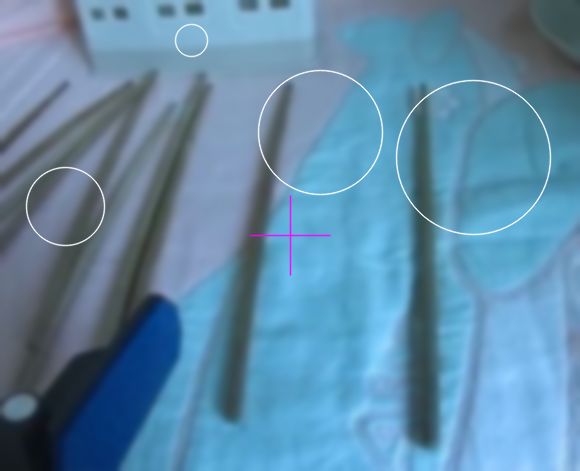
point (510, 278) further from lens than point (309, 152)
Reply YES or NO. NO
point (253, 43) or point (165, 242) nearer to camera point (165, 242)
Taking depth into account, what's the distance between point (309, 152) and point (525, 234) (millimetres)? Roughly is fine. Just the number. 130
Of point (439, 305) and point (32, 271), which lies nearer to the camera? point (439, 305)
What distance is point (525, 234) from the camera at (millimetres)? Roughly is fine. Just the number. 237
